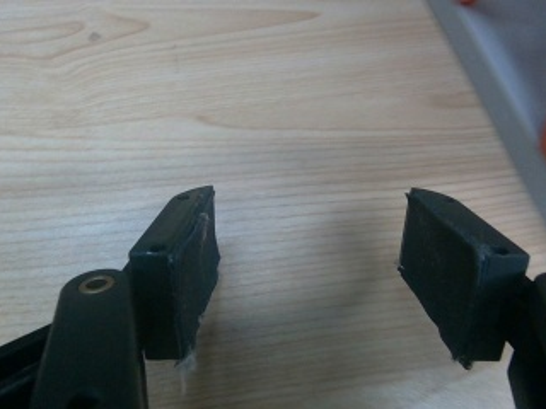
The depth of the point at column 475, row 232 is 7.3 centimeters.
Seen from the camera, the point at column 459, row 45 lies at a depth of 15.3 centimeters.
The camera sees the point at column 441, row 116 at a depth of 14.1 centimeters.
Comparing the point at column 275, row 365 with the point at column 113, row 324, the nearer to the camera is the point at column 113, row 324.
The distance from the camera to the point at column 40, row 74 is 13.8 centimeters.
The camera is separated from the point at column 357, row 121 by 13.8 centimeters.
